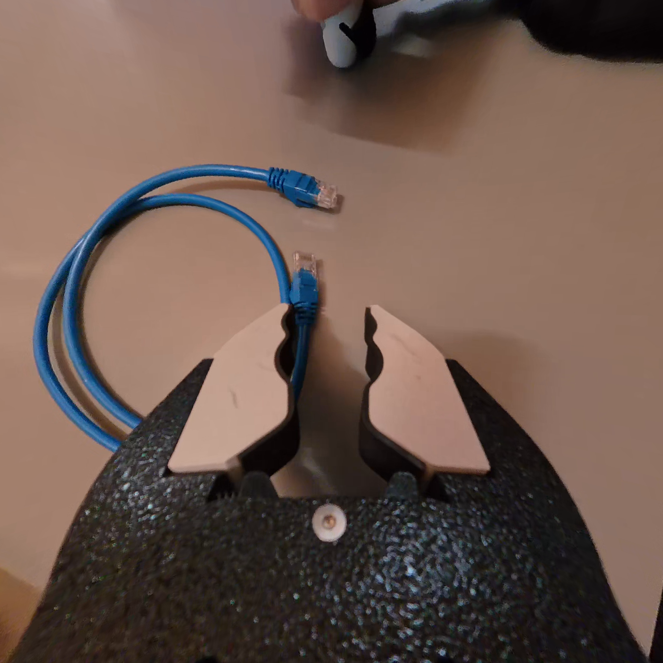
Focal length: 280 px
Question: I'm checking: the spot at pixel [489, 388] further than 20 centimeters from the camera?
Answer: no

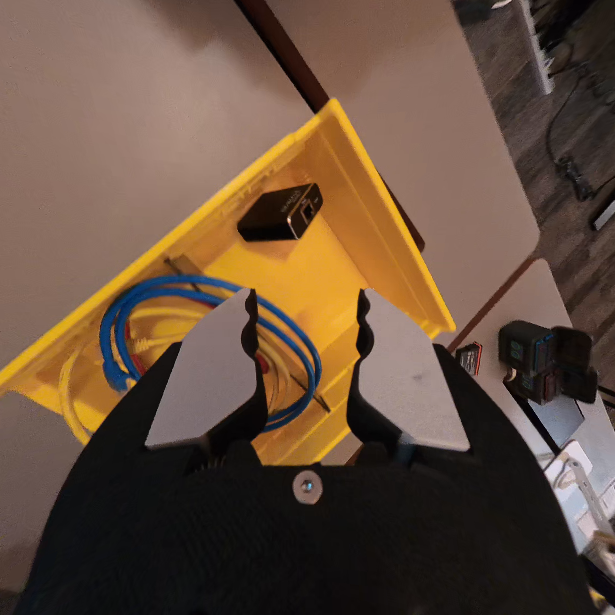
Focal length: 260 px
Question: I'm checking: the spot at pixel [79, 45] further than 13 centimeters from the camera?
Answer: yes

